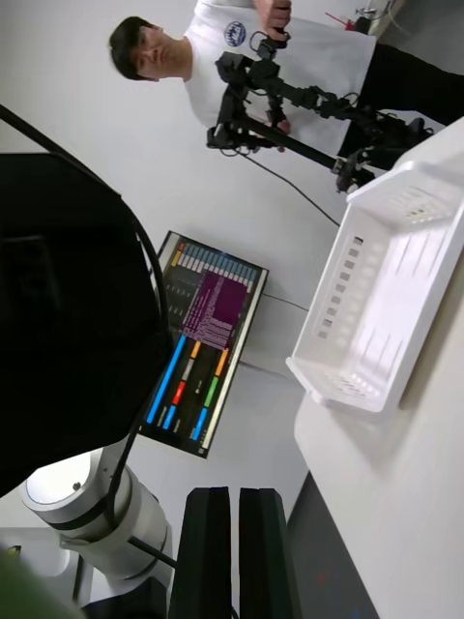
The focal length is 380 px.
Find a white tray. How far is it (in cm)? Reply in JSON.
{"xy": [393, 254], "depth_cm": 71.2}
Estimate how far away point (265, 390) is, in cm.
231.3
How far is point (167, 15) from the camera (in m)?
2.216
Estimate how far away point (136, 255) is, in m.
0.093
